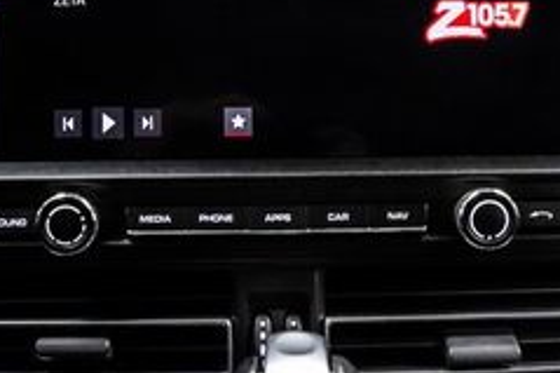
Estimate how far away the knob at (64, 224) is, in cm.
45.5
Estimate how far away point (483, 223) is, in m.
0.447
